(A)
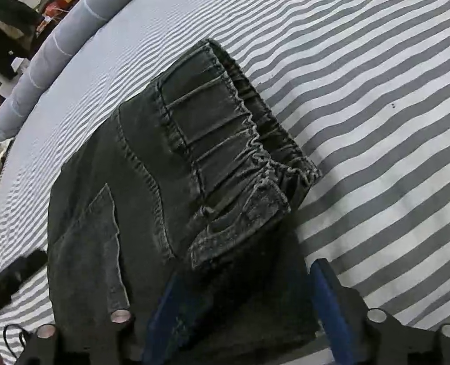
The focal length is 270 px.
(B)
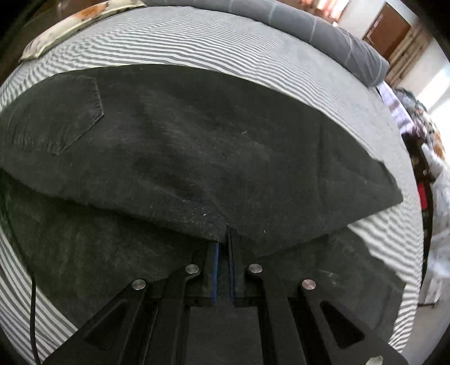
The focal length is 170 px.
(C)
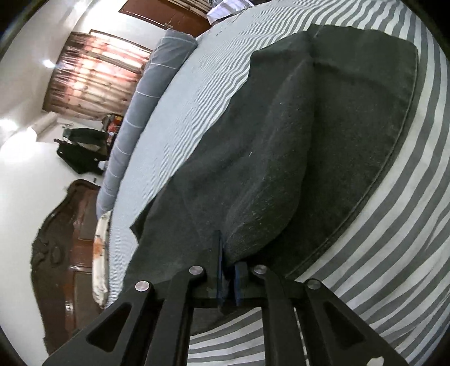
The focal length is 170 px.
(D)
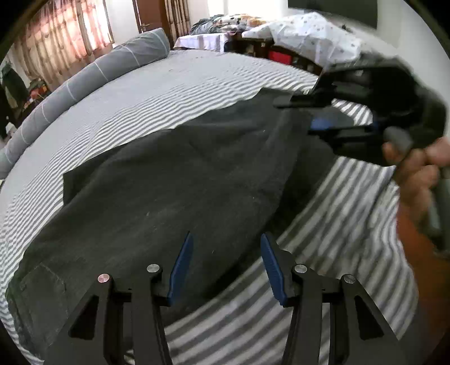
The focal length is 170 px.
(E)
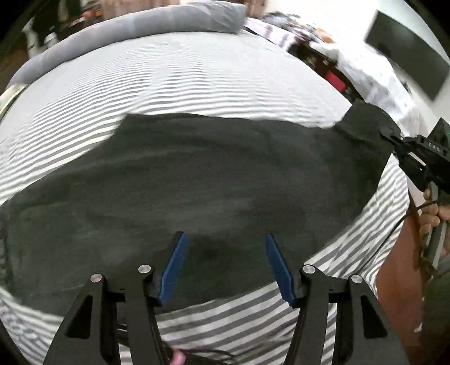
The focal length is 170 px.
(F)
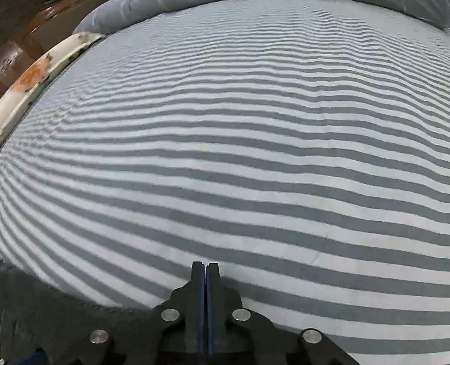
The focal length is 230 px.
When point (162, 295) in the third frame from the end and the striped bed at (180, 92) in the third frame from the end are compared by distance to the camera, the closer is point (162, 295) in the third frame from the end.
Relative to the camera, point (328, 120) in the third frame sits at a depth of 105 millimeters.
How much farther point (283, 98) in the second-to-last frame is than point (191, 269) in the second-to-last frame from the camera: 177 millimeters.
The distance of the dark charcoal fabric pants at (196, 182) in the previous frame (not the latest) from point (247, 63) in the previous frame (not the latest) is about 442 millimeters.
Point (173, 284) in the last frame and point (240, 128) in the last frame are 129 millimeters apart.
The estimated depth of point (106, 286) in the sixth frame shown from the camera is 134 millimeters.
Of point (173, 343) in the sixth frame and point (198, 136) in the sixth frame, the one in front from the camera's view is point (173, 343) in the sixth frame.
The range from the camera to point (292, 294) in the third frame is 62 millimeters.
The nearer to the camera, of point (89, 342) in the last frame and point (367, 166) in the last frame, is point (89, 342) in the last frame.
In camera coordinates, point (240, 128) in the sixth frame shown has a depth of 186 millimeters.
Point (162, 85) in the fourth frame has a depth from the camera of 405 millimeters.
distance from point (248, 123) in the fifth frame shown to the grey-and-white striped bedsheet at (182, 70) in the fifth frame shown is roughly 238 millimeters
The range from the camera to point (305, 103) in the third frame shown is 108 millimeters.
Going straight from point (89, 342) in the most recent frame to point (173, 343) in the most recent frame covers 30 millimeters.
